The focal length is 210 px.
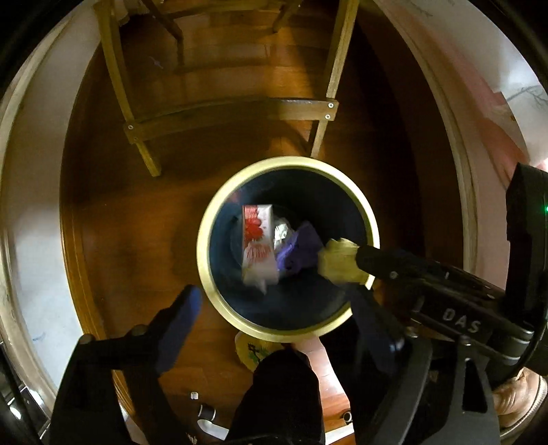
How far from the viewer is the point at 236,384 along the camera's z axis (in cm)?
46.3

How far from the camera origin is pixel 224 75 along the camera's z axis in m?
0.46

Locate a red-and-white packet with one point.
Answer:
(259, 240)

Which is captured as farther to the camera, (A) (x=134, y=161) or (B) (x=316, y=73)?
(B) (x=316, y=73)

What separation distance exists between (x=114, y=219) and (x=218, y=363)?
0.44 metres

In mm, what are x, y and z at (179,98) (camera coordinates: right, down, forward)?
(-248, -349, 439)

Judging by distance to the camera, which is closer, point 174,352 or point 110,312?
point 174,352

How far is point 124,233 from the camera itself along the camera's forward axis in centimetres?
40.2

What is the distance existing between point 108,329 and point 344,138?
0.81 meters

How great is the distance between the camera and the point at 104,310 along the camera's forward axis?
1.281 feet

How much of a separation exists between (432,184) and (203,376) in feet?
2.52

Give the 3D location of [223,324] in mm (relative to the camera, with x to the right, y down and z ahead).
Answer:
(-118, 219, 453)

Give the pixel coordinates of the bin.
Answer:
[219,274]

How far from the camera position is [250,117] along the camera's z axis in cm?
33.0

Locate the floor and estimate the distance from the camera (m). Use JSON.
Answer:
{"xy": [144, 219], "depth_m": 0.413}

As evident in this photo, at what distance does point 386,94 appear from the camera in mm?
494

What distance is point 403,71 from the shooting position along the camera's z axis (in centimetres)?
38.3

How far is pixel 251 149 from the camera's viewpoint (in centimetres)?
45.4

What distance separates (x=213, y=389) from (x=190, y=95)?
2.634 feet

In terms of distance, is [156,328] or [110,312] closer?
[156,328]
